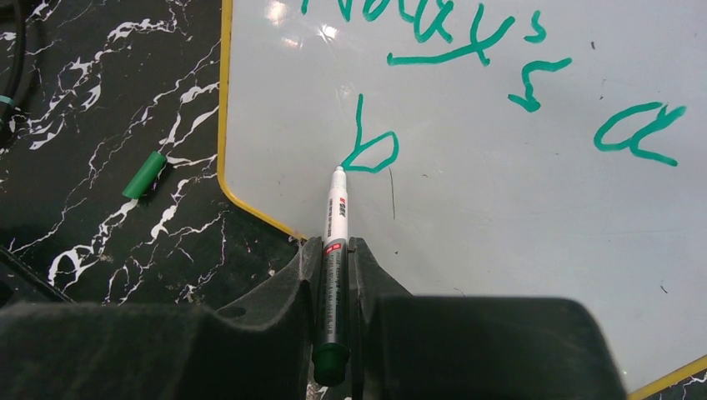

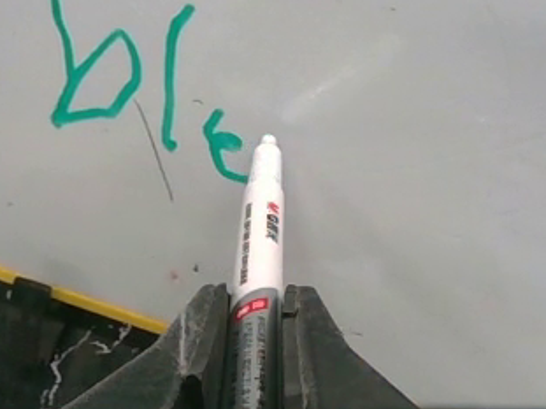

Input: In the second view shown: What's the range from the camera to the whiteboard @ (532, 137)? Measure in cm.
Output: 18.8 centimetres
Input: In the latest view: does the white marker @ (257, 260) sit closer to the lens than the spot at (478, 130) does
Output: Yes
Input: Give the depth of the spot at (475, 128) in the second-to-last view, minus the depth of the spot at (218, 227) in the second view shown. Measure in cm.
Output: -7.0 centimetres
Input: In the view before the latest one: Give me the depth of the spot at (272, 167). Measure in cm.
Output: 23.2 centimetres
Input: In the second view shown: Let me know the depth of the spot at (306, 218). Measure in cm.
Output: 22.3 centimetres
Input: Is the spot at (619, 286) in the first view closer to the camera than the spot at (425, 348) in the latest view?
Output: Yes
